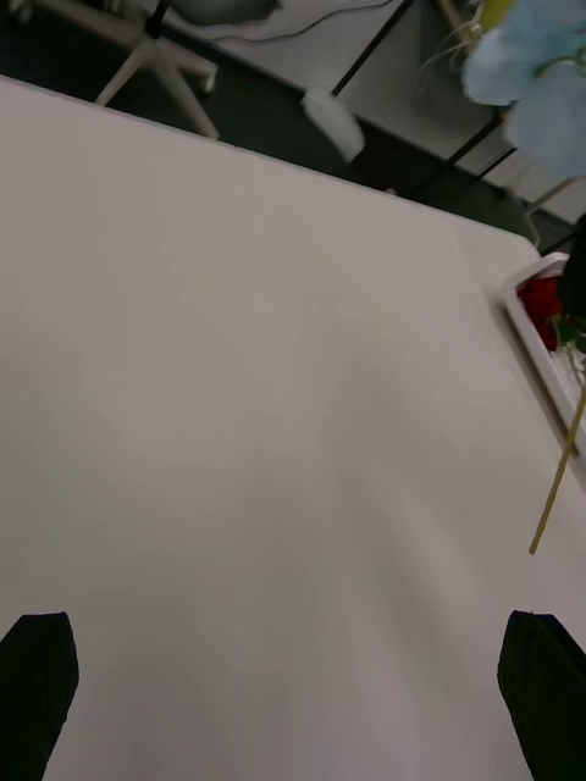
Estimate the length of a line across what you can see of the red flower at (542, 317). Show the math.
Physical size ≈ 12.6 cm
Edge pixels: (536, 278), (548, 349)
Size in pixels = sqrt((548 - 536)^2 + (349 - 278)^2) = 72 px
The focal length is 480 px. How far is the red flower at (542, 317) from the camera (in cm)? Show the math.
Depth = focal length * physical size / size in pixels = 480 * 12.6 / 72 = 84.0 cm
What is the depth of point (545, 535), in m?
0.636
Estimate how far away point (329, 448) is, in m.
0.461
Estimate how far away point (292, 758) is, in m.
0.322
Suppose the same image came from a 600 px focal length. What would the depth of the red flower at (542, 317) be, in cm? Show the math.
Depth = focal length * physical size / size in pixels = 600 * 12.6 / 72 = 105.0 cm
